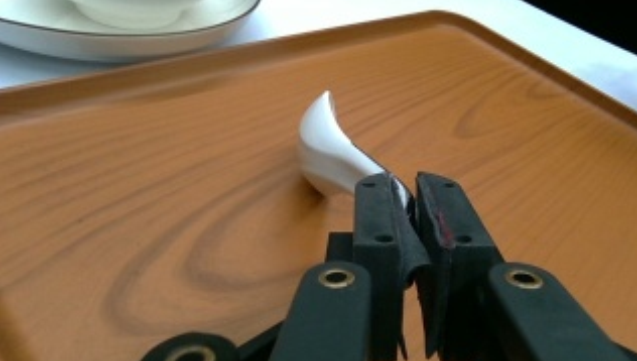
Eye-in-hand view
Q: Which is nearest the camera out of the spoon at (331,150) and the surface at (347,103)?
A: the spoon at (331,150)
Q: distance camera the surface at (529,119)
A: 28.6 centimeters
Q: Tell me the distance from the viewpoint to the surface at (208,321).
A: 14.5 centimeters
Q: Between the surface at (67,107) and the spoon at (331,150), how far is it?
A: 12.5 centimeters
